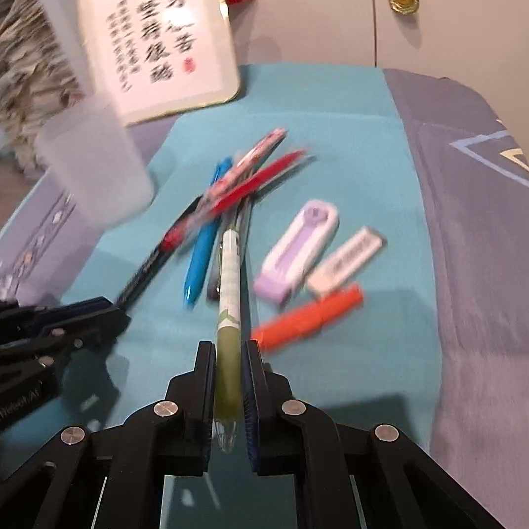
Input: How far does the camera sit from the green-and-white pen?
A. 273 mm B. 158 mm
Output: B
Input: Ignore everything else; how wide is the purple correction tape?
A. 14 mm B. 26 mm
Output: B
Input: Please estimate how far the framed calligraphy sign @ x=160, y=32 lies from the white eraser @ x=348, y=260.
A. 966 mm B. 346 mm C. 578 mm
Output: B
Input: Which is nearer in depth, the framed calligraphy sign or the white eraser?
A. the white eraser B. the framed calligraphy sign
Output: A
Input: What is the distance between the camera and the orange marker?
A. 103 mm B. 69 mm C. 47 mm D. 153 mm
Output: D
